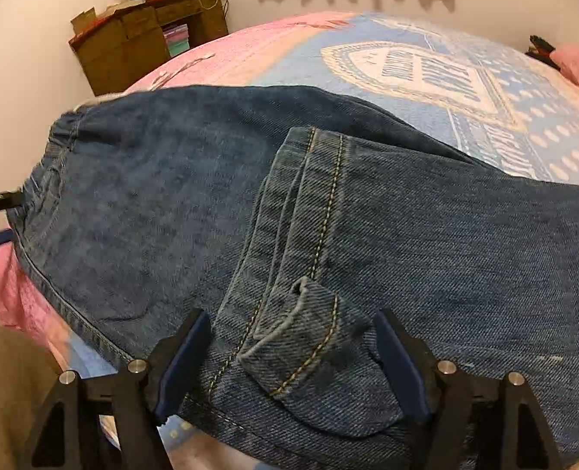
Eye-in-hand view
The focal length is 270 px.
[request] Is the pants seen at <330, 226> less than 9.8 inches out from the lens?
[reply] yes
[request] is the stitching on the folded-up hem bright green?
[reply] No, it's yellowish-gold
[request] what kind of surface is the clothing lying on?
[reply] A patterned fabric cover, likely on a bed
[request] Work out how much farther the point at <382, 32> lies from the camera than the point at <311, 411> does. I need it in inches.
[reply] 17.2
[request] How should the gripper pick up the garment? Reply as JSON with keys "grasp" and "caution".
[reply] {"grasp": "pinch a raised fold or the thick seam between the fingers", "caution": "lift slowly and avoid catching the cover underneath"}
